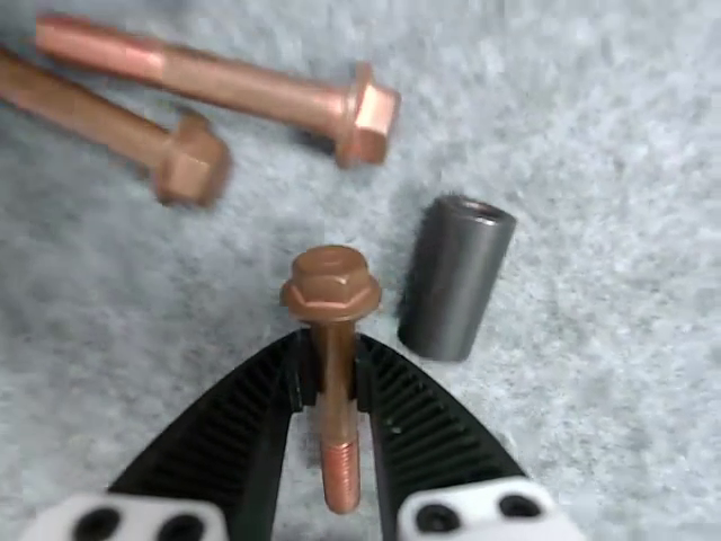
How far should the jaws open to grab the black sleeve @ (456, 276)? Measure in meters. 0.02 meters
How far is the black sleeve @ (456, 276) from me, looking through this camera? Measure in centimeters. 11 centimeters
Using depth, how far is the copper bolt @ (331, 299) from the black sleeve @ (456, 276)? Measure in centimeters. 3 centimeters
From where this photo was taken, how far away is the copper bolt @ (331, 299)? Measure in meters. 0.11 meters
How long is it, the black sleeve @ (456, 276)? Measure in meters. 0.04 meters
